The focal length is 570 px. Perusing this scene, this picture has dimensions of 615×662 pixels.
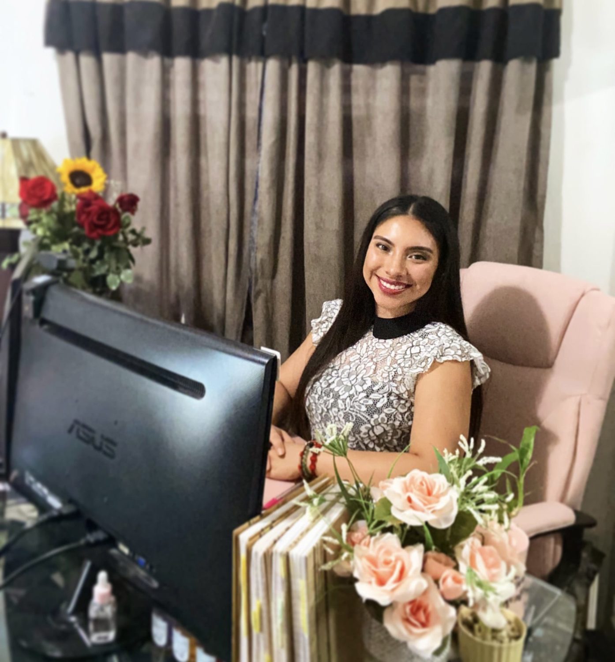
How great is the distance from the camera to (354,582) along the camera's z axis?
68 cm

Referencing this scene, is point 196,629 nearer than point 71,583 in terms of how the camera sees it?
Yes

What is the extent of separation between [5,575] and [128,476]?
0.39m

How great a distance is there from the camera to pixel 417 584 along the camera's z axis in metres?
0.61

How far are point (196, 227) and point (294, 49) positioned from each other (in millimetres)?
393

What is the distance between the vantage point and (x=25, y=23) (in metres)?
1.19

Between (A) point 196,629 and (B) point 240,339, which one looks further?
(B) point 240,339

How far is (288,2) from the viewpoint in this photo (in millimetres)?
1048

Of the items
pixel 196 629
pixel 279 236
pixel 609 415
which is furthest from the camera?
pixel 279 236

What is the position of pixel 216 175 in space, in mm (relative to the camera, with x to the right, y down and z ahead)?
(-185, -314, 1151)

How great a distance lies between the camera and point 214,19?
1.12 metres

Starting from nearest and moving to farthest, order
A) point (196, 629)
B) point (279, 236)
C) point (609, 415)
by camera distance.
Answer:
point (196, 629)
point (609, 415)
point (279, 236)

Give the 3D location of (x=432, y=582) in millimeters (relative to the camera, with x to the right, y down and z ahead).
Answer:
(139, 279, 630)

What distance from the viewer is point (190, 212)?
46.9 inches

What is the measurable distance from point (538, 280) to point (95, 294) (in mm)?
875

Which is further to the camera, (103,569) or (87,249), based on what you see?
(87,249)

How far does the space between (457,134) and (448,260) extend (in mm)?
238

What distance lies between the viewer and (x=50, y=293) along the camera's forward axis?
1.02 m

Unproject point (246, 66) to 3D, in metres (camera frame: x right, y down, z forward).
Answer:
(-0.12, -0.52, 1.11)

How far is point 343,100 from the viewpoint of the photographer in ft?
3.32

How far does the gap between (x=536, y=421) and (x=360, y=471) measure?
314 mm

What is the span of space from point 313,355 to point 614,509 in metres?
0.55

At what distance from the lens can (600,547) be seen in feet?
2.94
